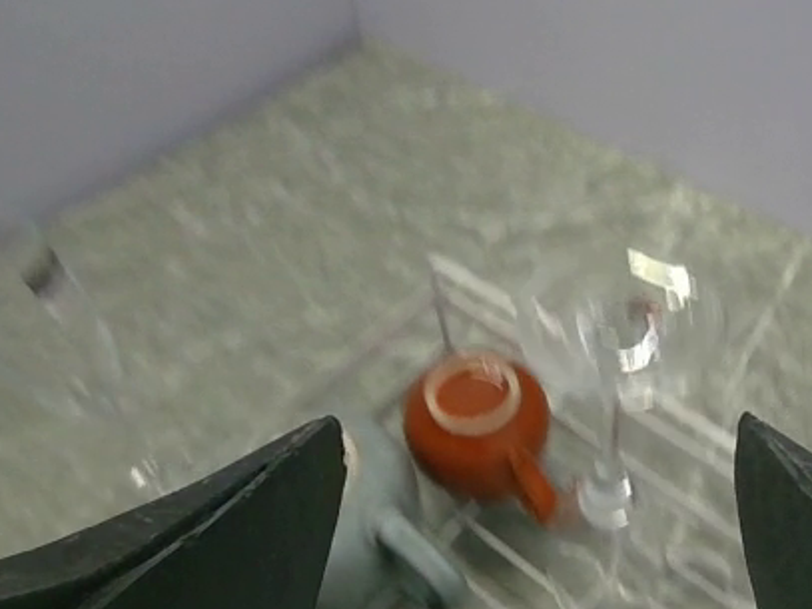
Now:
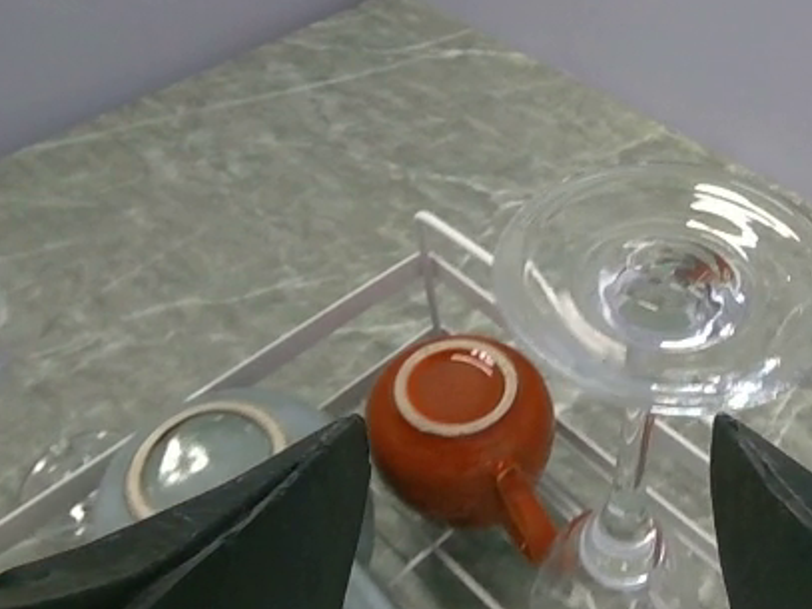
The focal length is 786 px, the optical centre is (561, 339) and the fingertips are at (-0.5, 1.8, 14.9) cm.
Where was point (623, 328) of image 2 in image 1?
[594, 348]
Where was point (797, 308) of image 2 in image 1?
[709, 332]
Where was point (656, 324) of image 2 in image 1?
[616, 343]
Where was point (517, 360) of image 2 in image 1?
[518, 371]
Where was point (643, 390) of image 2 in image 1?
[612, 389]
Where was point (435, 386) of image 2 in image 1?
[458, 397]
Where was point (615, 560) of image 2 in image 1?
[605, 512]
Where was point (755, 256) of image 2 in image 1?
[678, 297]
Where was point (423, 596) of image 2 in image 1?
[457, 557]
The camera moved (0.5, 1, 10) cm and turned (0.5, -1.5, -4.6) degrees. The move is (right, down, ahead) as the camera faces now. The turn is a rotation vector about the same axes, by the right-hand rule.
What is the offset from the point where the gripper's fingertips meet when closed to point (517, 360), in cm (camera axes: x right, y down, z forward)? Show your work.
Match in image 1: (518, 371)
Lens distortion: small
Corrected for the turn = (518, 371) rotated by (-0.5, 1.5, 4.6) degrees = (536, 375)
Shift in x = 536 - 517 = 19 px
Pixels from centre = 536 - 561 = -25 px
Depth = (focal length * move right - pixels from centre * move ahead) / shift = (786 * 0.5 - (-25) * 10) / 19 = (393 - (-250)) / 19 = 643 / 19 = 33.8 cm
Right of the camera = (x - centre x) * depth / focal length = (517 - 561) * 33.8 / 786 = -1.9 cm
Down from the camera = (y - centre y) * depth / focal length = (360 - 339) * 33.8 / 786 = 0.9 cm
From the fingertips = (right, down, depth) - fingertips = (-1.9, 0.9, 33.8) - (-0.5, 1.8, 14.9) = (-1.4, -0.9, 18.9) cm
Between the fingers? no
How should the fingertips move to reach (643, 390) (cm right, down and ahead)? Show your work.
Match in image 1: (612, 389)
Lens distortion: small, but the point shifts too little to triangulate reliably
Estimated depth ≈ 13.8 cm
Right of the camera = (x - centre x) * depth / focal length = (643 - 561) * 13.8 / 786 = 1.4 cm
Down from the camera = (y - centre y) * depth / focal length = (390 - 339) * 13.8 / 786 = 0.9 cm
From the fingertips = (right, down, depth) - fingertips = (1.4, 0.9, 13.8) - (-0.5, 1.8, 14.9) = (1.9, -0.9, -1.1) cm
Between the fingers? maybe
